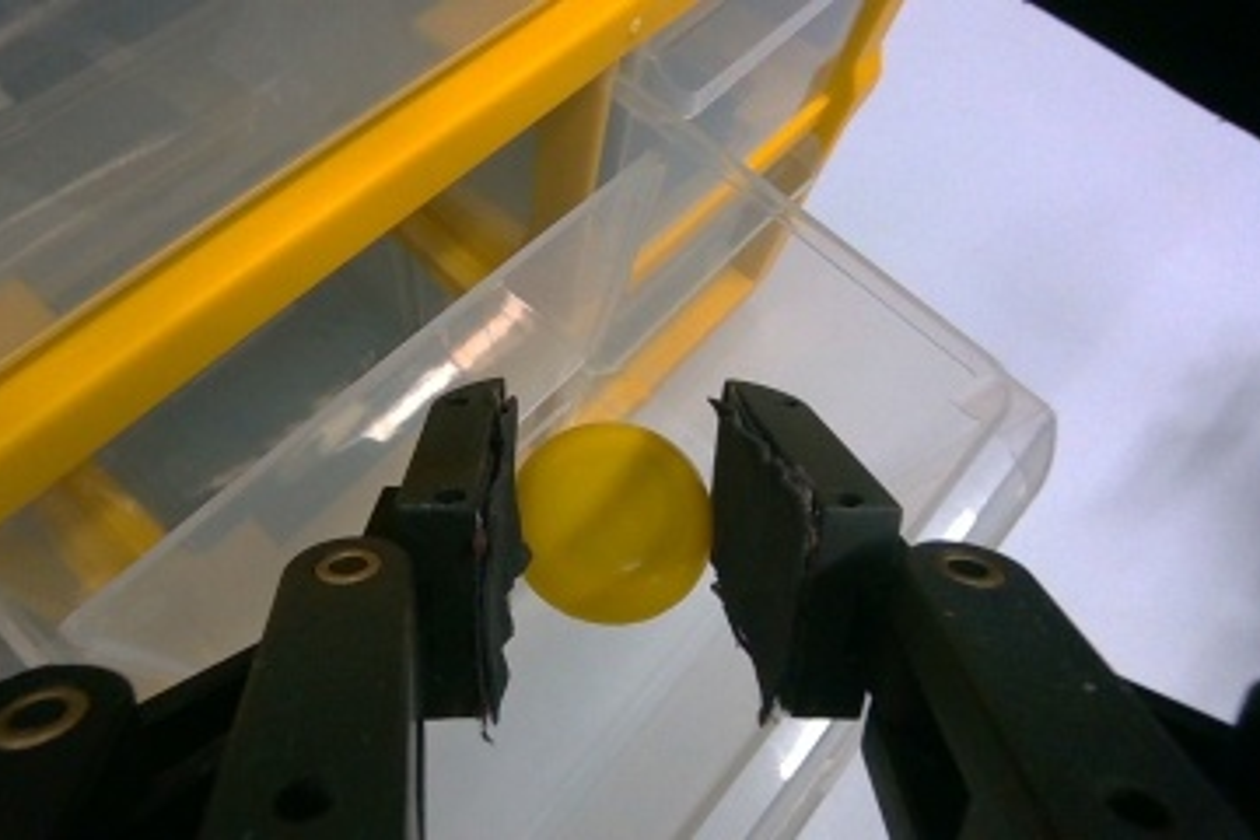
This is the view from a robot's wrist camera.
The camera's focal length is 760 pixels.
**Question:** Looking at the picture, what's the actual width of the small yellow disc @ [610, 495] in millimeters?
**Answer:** 23 millimeters

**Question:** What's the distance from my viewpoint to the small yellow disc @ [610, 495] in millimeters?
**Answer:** 89 millimeters

